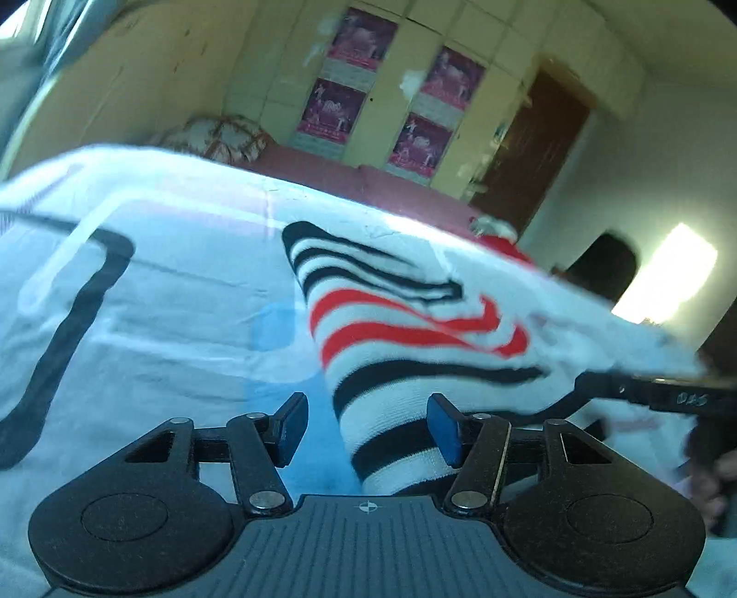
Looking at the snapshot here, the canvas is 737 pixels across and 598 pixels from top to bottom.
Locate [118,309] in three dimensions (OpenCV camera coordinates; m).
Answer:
(-0.171, -0.009, 0.191)

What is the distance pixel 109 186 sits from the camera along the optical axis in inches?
10.88

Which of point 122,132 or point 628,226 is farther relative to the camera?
point 628,226

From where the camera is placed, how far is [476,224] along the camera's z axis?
1.754 metres

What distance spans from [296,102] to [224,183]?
2.260 metres

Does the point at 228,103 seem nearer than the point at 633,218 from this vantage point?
Yes

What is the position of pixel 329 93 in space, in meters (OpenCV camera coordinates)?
(-0.284, -1.696, 2.120)

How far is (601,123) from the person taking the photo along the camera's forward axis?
2.770 m

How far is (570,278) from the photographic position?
262.4 cm

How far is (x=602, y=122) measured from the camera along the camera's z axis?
274.7cm

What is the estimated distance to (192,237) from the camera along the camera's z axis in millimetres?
281

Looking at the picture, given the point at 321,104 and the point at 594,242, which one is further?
the point at 594,242

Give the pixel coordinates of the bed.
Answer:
(184, 285)

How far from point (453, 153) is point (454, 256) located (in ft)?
8.383

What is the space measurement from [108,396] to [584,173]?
4.276 m

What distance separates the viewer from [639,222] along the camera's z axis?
2391 millimetres

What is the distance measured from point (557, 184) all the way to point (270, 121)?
10.579 feet

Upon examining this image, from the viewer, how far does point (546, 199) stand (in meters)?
3.557
